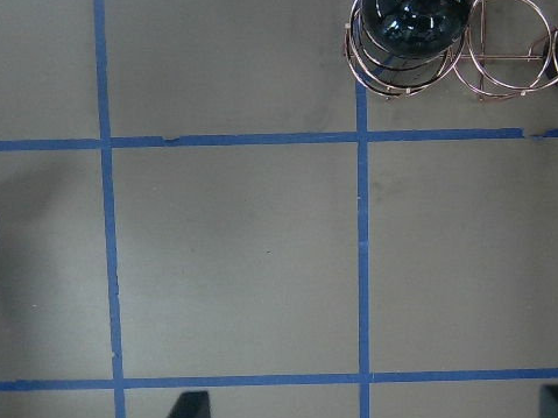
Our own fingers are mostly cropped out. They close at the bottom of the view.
Input: You're looking through the wrist camera. How would you move to aim straight at the basket at (515, 33)?
Output: 6.3 inches right and 7.2 inches up, roughly.
Input: Could you estimate how far the basket at (515, 33) is from the camera?
Output: 19.9 inches, roughly.
